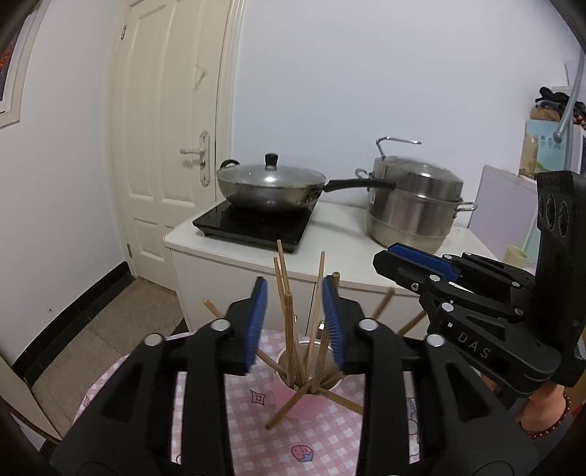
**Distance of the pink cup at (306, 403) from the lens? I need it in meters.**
0.207 m

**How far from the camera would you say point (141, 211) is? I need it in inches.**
46.0 in

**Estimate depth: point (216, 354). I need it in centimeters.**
6.5 cm

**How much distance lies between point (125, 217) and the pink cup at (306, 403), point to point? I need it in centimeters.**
157.5 cm

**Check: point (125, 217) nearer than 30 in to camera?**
no

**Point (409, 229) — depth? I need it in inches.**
20.6 in

